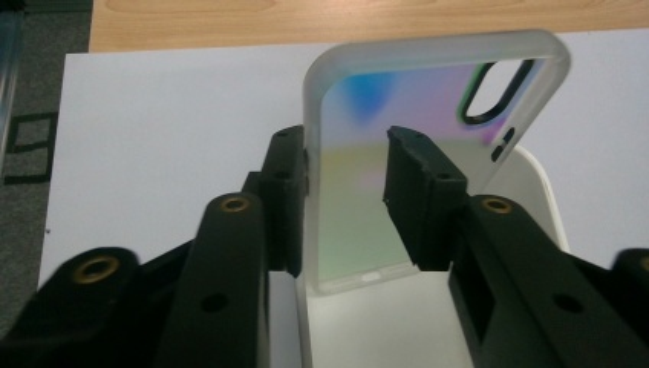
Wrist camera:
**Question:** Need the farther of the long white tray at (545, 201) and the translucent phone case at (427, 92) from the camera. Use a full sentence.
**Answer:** Between the translucent phone case at (427, 92) and the long white tray at (545, 201), the one that lies farther from the camera is the long white tray.

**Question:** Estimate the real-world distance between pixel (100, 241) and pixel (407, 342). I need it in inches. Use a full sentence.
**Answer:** The actual distance between pixel (100, 241) and pixel (407, 342) is close to 7.4 in.

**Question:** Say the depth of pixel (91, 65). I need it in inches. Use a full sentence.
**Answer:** Along the camera's viewing axis, pixel (91, 65) is 9.0 in out.

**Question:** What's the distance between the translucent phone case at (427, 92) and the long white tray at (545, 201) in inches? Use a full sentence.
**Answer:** A straight line from the translucent phone case at (427, 92) to the long white tray at (545, 201) would be 2.7 in long.

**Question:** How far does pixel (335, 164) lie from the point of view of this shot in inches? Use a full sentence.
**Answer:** The camera is separated from pixel (335, 164) by 4.5 in.

